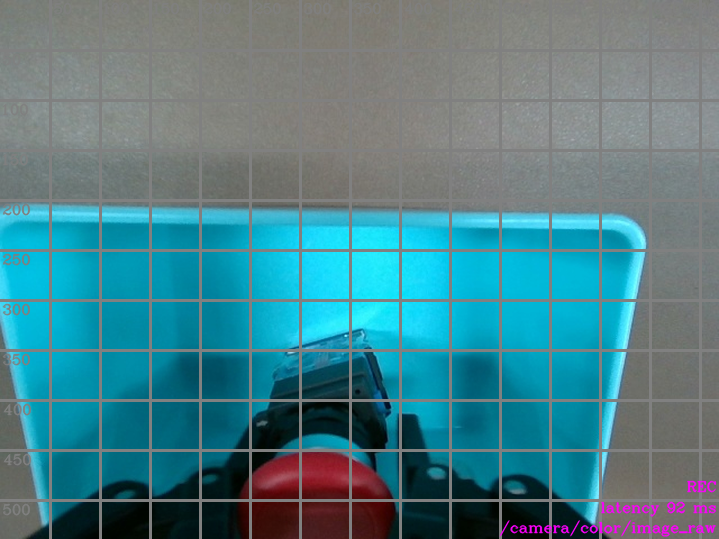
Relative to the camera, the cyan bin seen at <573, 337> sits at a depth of 12.6 cm.
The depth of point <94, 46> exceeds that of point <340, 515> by 4.4 cm.
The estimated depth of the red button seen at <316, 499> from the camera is 10.6 cm.
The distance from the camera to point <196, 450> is 18.2 cm.
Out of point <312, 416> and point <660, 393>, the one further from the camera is point <660, 393>.
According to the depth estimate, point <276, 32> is 15.0 cm from the camera.
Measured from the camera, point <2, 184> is 16.2 cm away.
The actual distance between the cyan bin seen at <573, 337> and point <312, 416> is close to 8.1 cm.
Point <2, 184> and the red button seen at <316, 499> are 16.2 cm apart.
